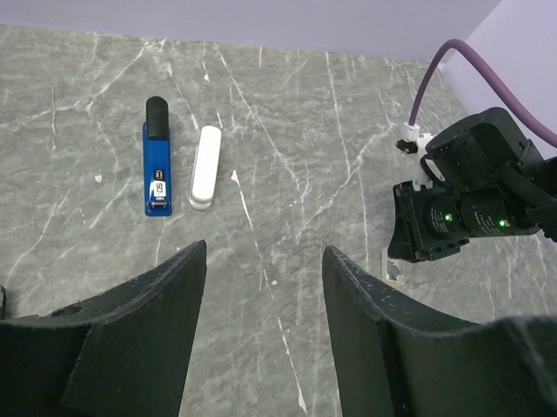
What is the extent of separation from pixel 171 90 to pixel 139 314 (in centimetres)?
51.3

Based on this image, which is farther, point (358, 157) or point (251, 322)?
point (358, 157)

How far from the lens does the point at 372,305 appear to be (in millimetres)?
82

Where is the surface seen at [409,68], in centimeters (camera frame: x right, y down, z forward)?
(30.9, -33.4, 79.1)

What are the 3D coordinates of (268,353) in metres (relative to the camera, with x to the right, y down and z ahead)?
(-0.010, 0.166, 0.395)

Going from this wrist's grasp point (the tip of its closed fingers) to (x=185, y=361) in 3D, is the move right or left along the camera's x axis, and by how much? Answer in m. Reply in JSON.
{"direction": "left", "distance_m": 0.026}

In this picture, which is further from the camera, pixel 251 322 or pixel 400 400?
pixel 251 322

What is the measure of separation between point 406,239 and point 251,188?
223 millimetres

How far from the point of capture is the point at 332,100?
25.34 inches

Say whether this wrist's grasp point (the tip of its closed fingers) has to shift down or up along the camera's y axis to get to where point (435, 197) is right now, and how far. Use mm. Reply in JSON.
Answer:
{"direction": "up", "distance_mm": 33}

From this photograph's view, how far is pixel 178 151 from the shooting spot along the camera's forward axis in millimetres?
481

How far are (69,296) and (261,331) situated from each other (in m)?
0.213

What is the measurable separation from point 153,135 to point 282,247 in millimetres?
219

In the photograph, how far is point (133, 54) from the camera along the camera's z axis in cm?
53.6

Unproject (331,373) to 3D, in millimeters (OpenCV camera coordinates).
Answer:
(65, 197, 408)

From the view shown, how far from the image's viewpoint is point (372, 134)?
0.638m

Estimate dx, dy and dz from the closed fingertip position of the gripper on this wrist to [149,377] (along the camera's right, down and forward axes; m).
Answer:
(-0.026, 0.024, -0.064)

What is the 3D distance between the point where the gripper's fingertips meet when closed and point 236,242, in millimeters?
302

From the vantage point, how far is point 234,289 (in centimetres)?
41.6

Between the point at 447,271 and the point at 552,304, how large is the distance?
0.221m

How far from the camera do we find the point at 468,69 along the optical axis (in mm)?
813

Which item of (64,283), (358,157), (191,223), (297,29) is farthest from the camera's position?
(297,29)

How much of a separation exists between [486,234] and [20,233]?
0.490 meters

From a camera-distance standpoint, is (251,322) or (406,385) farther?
(251,322)

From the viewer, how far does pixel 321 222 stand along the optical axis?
506 mm

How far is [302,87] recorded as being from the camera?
0.632 m

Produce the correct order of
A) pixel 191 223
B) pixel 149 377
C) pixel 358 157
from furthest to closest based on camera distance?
pixel 358 157 > pixel 191 223 > pixel 149 377
